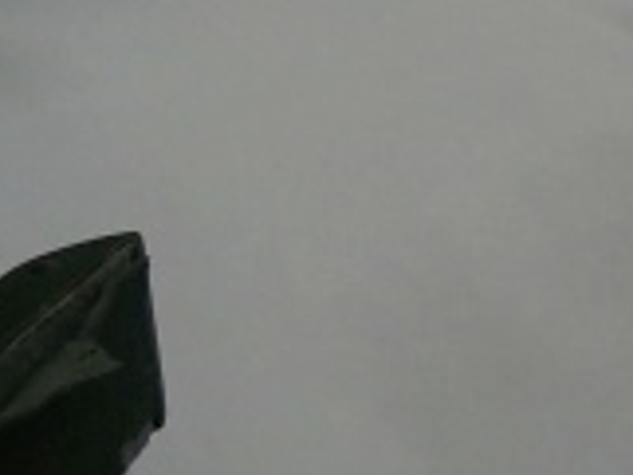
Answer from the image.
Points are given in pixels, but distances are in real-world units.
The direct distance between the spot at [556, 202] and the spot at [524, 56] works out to 6.5 cm.
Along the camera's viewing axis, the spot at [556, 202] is 24.7 cm out.
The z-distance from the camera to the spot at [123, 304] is 8.6 cm.
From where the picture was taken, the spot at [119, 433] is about 8.4 cm away.
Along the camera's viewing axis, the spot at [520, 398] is 21.5 cm out.
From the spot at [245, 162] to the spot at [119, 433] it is 21.1 cm.
